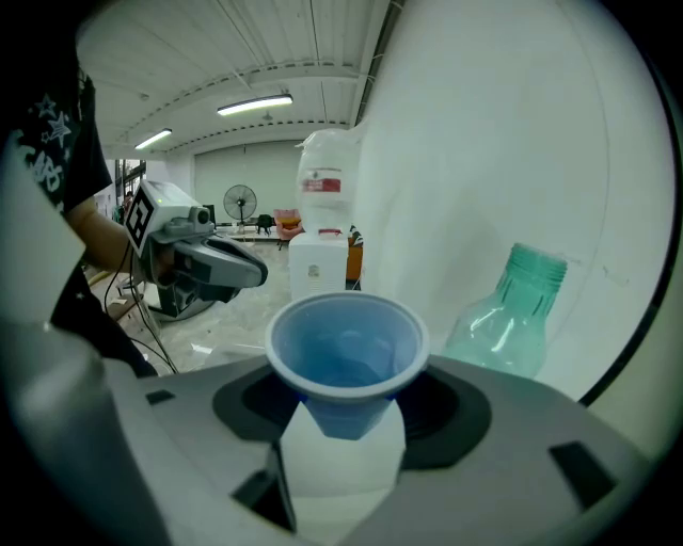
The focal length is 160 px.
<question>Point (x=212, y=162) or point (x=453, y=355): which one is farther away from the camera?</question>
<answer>Point (x=212, y=162).</answer>
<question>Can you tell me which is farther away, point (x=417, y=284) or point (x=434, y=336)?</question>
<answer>Point (x=417, y=284).</answer>
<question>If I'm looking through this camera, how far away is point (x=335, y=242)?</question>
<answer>74.3 cm.</answer>
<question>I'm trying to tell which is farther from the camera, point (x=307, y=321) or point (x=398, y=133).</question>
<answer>Point (x=398, y=133).</answer>
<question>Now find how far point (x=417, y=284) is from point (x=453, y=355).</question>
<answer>44.0 cm.</answer>
